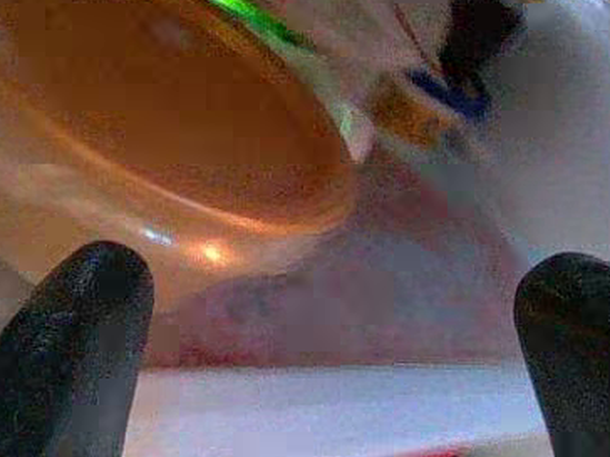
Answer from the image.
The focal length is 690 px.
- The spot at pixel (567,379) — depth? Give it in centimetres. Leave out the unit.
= 8.8
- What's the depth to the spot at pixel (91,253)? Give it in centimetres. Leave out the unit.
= 9.3
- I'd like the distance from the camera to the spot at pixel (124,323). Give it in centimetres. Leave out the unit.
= 8.5
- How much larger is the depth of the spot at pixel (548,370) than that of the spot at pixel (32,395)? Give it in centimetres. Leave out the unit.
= 3.0
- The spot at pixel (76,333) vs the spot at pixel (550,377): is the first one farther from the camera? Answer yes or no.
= No.
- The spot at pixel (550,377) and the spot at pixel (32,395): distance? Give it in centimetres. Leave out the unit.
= 6.7
